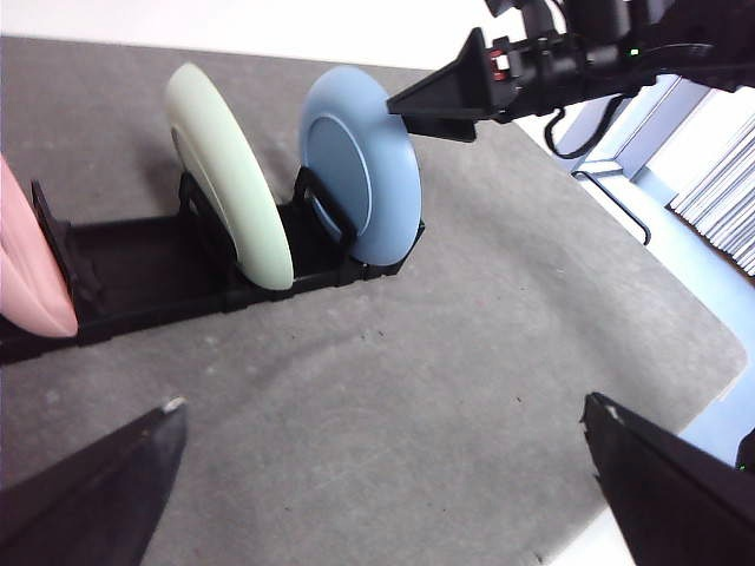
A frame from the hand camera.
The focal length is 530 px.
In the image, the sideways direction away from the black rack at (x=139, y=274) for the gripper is right.
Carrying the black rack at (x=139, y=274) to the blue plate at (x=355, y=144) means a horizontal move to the right in the frame.
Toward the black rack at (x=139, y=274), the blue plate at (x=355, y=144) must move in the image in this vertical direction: down.
